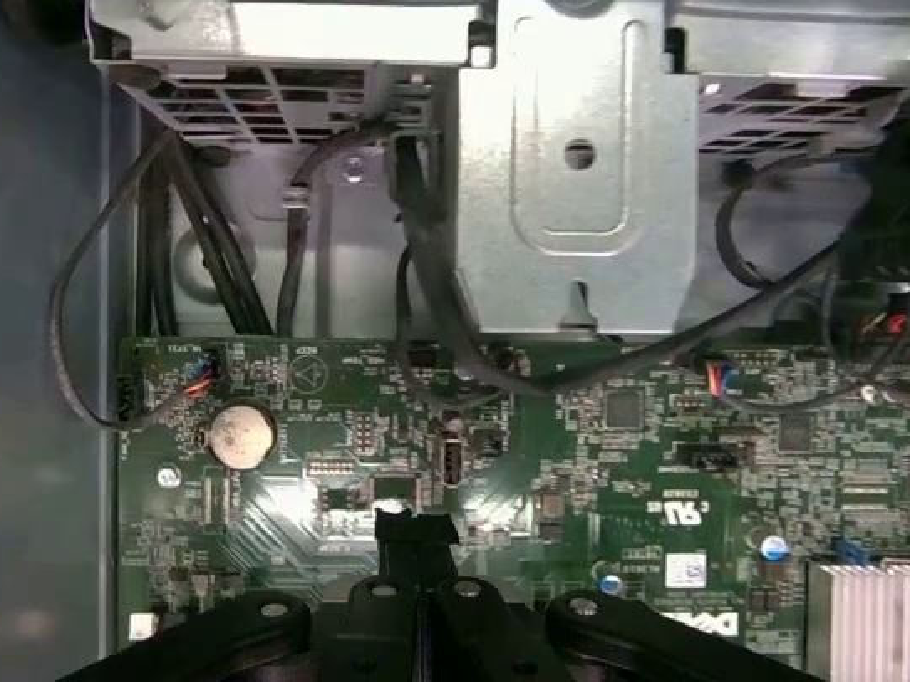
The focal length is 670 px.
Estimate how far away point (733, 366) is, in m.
0.22
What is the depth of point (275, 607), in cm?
10.6
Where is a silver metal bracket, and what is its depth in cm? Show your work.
Location: (575, 188)
Endpoints: (458, 111), (696, 111)
Size in the image = 696 - 458 = 238 px
Physical size ≈ 4.8 cm
Depth = focal length * physical size / size in the image = 670 * 4.8 / 238 = 13.5 cm
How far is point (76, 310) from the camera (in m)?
0.18
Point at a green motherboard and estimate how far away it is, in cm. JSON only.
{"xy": [632, 488], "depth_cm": 21.8}
